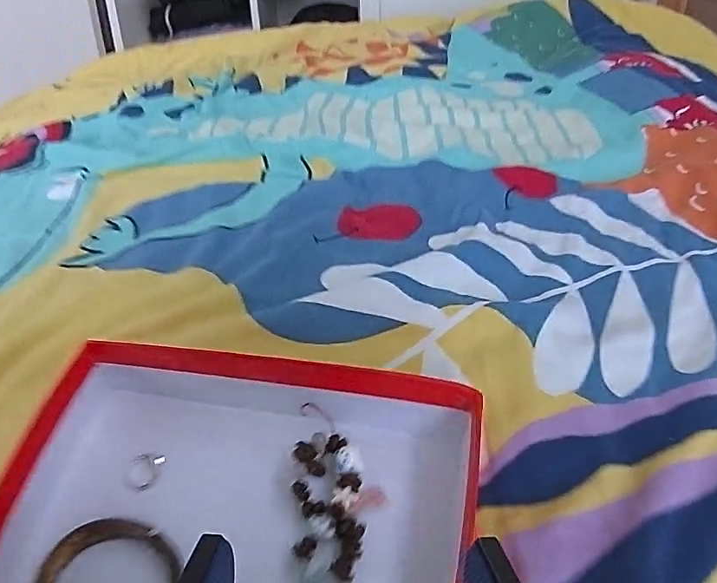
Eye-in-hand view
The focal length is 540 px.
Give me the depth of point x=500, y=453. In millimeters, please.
230 mm
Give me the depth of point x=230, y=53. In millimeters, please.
915 mm
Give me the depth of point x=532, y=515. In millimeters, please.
201 mm
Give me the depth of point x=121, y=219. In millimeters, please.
433 mm
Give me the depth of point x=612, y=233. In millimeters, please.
374 mm
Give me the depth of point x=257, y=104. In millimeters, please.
643 mm
